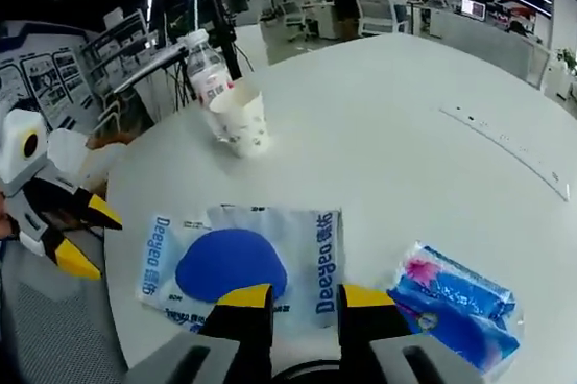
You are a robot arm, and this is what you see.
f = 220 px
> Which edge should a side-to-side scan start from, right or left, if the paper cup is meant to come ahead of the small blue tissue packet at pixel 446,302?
Left.
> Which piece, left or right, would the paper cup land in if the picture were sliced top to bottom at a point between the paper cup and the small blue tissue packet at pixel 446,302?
Left.
